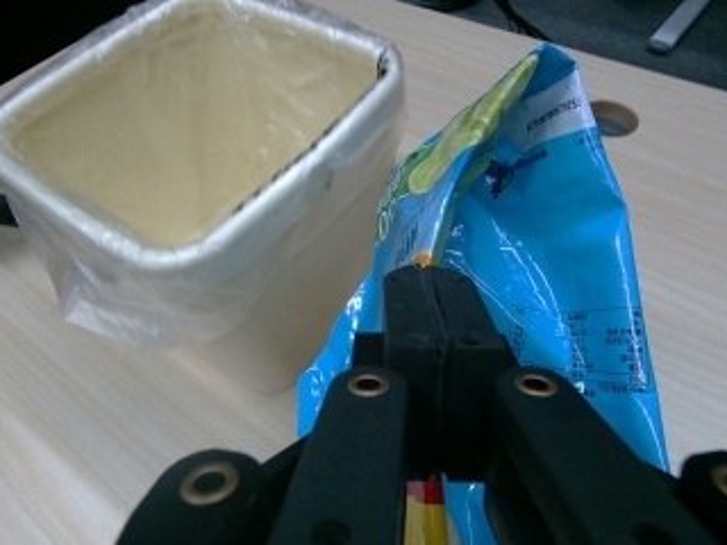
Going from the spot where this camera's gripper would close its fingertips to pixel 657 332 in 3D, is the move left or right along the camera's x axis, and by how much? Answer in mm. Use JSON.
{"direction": "right", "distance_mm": 170}

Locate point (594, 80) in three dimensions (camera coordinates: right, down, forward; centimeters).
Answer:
(21.0, -17.5, 44.0)

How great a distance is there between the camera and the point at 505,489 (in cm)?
7.1

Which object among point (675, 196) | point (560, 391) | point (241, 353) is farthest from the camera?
point (675, 196)

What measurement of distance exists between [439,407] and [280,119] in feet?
0.925

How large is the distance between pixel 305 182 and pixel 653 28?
175.8cm

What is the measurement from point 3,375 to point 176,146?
0.186 m

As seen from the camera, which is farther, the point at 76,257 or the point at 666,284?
the point at 666,284

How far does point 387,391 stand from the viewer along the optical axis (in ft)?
0.226

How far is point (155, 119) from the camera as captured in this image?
1.001 feet

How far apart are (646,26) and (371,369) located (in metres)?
1.863

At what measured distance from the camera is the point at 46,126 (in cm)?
25.4

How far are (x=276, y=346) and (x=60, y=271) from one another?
10.4 cm

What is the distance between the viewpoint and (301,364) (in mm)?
291

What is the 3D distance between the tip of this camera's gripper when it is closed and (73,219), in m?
0.151

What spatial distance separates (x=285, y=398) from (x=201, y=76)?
0.207 metres

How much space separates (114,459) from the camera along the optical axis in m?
0.288

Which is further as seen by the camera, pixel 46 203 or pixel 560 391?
pixel 46 203

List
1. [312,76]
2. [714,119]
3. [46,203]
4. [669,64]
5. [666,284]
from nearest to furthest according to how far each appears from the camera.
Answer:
[46,203] < [312,76] < [666,284] < [714,119] < [669,64]

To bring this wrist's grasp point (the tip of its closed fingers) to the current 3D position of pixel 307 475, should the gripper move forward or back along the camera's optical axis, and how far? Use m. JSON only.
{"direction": "back", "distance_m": 0.058}

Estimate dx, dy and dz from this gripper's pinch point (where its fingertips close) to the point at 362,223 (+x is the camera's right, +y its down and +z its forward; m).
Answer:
(-0.013, -0.033, 0.161)

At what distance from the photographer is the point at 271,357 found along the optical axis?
26.4 cm

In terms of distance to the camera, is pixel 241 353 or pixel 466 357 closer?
pixel 466 357

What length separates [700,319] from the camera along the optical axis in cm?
30.1

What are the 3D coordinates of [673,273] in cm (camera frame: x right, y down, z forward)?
(20.7, 0.1, 32.0)

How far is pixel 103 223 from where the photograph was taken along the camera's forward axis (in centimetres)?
19.2

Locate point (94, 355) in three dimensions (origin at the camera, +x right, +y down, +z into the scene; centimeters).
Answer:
(-17.6, 5.4, 32.9)
